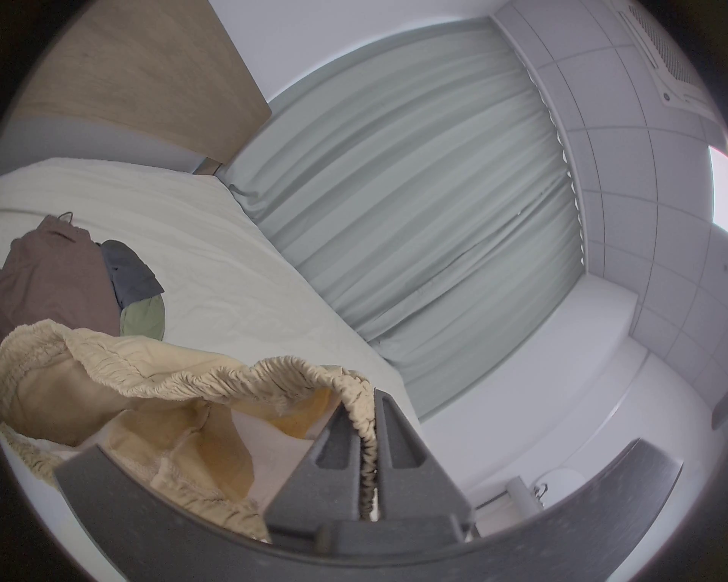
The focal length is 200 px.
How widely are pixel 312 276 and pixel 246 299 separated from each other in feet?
2.19

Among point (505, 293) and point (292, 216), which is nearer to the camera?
point (292, 216)

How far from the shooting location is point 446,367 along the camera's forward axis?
165.0 centimetres

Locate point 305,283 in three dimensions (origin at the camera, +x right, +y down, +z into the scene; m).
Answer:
(-0.346, -0.044, 1.144)

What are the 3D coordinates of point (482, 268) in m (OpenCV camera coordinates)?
(0.904, -0.171, 1.352)

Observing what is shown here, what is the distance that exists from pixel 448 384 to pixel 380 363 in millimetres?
878

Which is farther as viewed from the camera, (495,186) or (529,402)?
(529,402)

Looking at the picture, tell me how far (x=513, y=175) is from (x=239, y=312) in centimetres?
187.2

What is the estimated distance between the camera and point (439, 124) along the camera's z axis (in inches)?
37.22

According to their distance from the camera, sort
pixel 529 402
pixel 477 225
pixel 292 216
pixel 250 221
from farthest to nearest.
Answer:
pixel 529 402 → pixel 477 225 → pixel 292 216 → pixel 250 221

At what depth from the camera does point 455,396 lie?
71.21 inches

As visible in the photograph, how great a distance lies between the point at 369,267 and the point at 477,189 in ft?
3.04

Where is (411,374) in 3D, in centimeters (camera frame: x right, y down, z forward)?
(41.9, 73.4, 163.7)

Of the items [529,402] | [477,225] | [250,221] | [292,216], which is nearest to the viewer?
[250,221]

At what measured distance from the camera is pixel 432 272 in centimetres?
133.2

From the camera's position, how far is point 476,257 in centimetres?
126.4

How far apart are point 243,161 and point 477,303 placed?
1860 millimetres

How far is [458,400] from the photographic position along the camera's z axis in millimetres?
1787

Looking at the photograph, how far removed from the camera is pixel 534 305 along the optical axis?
62.22 inches

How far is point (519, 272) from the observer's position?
1410 mm

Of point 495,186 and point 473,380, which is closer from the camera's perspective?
point 495,186

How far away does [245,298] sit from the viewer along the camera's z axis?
557 millimetres

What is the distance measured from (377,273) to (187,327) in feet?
3.54
